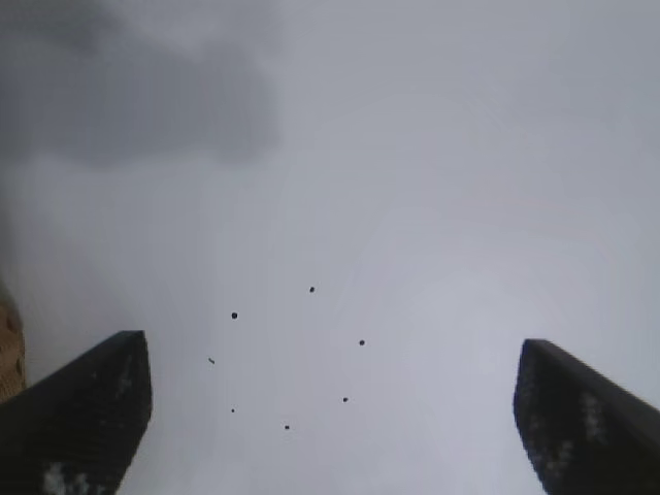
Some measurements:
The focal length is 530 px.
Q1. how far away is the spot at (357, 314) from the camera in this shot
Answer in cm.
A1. ~30.4cm

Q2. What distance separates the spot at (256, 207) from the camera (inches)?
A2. ~11.7in

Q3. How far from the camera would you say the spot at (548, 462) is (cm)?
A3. ~10.6cm

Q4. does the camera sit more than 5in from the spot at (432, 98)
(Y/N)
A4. Y

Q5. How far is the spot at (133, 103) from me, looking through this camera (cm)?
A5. ~28.9cm

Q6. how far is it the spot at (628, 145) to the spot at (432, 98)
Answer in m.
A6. ~0.115m

